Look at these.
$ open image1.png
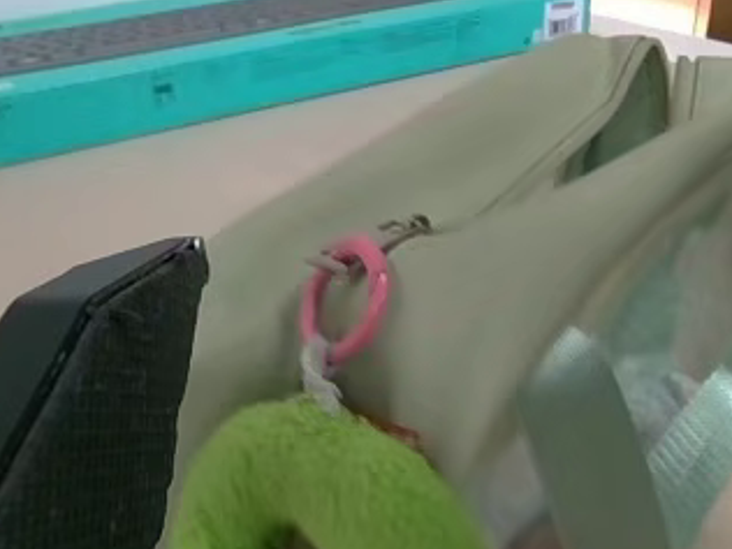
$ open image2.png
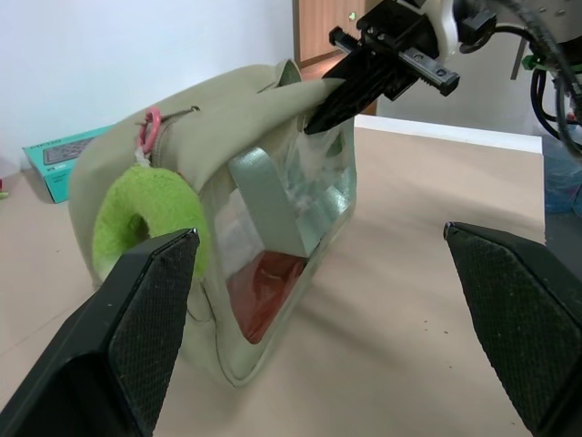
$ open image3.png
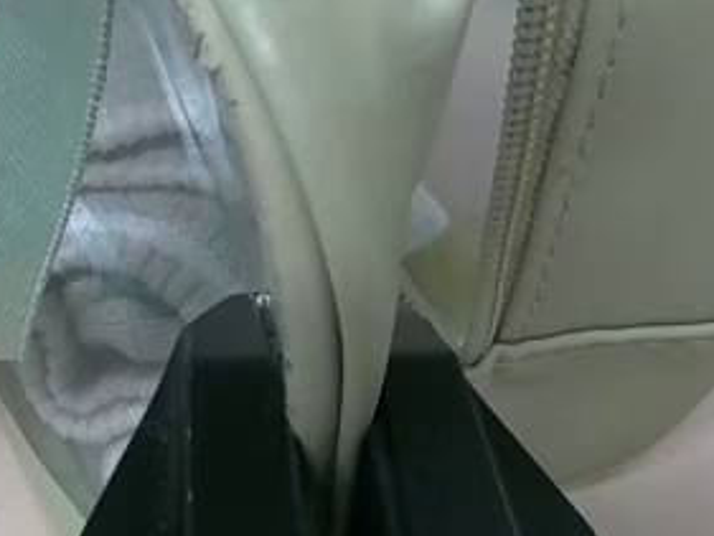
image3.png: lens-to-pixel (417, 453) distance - 6.7 centimeters.
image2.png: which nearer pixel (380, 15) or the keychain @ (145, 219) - The keychain @ (145, 219).
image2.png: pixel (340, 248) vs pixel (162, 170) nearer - Pixel (162, 170).
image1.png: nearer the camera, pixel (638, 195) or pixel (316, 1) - Pixel (638, 195).
